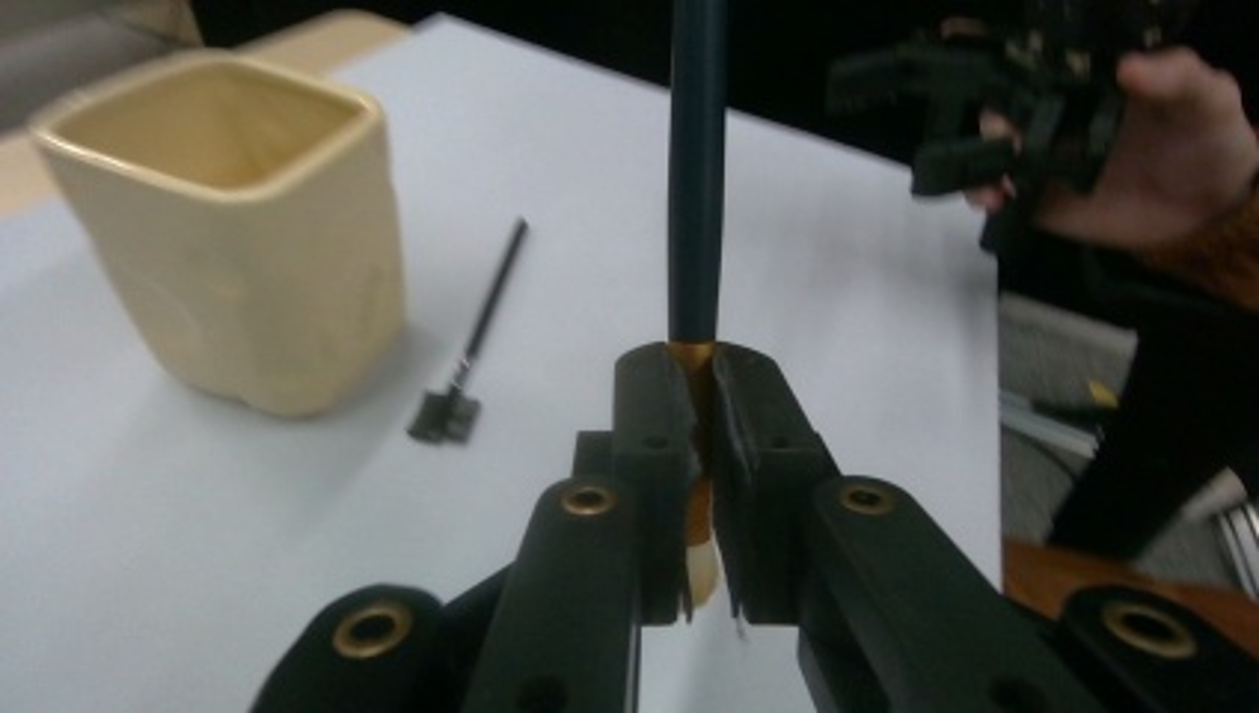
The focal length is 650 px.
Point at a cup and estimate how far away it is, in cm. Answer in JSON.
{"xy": [215, 155], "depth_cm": 25.7}
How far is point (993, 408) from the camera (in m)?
0.34
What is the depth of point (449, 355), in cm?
30.6
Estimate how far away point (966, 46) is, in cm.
34.7
